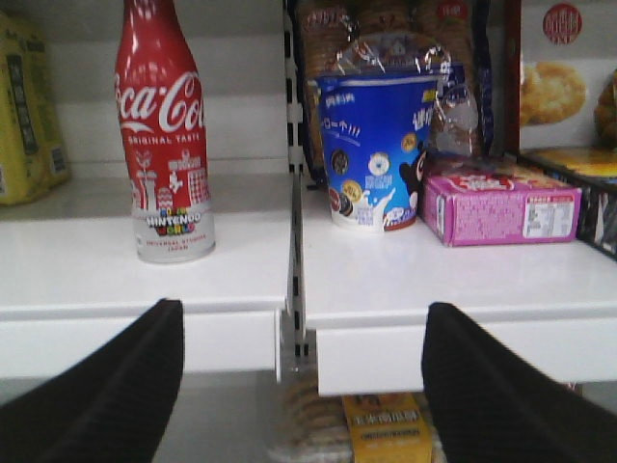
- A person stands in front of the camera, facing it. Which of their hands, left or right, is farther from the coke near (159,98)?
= left
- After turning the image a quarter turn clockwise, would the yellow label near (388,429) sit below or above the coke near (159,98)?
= below
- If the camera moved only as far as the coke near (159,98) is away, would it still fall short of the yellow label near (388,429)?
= yes
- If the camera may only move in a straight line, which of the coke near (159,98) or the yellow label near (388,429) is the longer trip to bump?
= the yellow label
